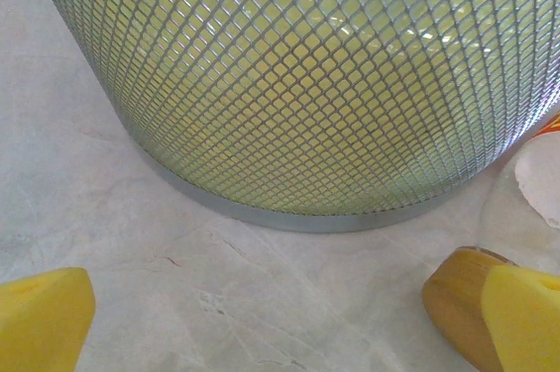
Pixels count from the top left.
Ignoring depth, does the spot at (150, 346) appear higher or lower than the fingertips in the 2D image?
lower
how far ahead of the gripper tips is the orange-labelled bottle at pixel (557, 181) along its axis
5.9 centimetres
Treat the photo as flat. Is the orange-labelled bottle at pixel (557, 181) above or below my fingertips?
above
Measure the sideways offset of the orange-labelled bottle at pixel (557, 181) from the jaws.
right: 10.5 centimetres
